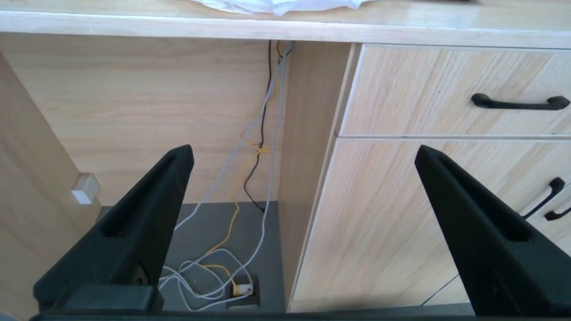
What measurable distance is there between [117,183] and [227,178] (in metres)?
0.417

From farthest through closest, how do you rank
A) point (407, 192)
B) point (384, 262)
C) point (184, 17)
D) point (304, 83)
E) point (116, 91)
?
point (116, 91) → point (384, 262) → point (304, 83) → point (407, 192) → point (184, 17)

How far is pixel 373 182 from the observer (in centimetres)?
49.0

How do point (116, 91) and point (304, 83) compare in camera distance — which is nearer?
point (304, 83)

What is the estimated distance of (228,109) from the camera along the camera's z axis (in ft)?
2.889

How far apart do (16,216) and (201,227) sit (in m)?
0.548

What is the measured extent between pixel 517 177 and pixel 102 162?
116.7cm

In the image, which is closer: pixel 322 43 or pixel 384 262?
pixel 322 43

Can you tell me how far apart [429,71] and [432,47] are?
0.099 feet

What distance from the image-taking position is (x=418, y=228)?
1.982 feet

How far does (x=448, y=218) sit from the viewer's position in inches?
4.19

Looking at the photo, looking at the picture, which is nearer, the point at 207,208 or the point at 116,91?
the point at 116,91

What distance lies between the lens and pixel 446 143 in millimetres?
425

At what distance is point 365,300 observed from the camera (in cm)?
86.7

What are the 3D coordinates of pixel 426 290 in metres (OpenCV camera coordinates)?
(0.410, 0.342, 0.835)

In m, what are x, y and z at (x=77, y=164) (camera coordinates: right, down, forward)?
(-0.713, -0.024, 1.000)

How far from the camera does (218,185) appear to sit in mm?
1146

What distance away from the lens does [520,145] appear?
43.5cm

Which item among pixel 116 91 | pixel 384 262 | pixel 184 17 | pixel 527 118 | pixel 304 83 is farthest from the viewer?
pixel 116 91

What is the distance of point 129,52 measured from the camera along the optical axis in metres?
0.734

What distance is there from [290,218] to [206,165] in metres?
0.407

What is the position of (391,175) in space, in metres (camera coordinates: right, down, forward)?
(0.177, 0.007, 0.479)

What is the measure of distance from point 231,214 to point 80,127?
59.5 cm
